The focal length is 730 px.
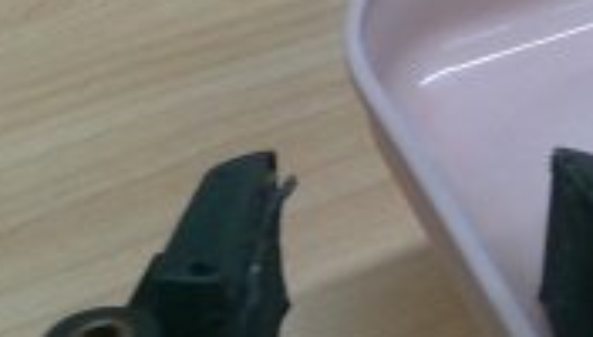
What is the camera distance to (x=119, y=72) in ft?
0.772

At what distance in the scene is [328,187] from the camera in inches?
8.53

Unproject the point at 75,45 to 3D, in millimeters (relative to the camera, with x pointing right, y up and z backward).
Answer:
(-71, 40, -241)

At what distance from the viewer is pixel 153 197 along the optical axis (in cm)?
21.5

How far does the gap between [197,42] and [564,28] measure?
4.76 inches

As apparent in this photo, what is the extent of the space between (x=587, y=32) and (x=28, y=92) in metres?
0.164

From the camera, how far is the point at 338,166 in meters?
0.220

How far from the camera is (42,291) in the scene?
20.1 cm

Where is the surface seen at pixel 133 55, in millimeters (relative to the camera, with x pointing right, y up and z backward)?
(-52, 36, -239)

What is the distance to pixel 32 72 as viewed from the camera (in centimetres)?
23.5

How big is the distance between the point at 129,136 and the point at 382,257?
0.276 feet

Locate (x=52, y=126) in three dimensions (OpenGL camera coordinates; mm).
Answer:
(-73, 13, -226)

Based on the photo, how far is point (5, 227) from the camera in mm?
210

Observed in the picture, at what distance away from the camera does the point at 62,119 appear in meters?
0.227

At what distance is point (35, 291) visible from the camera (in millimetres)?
201
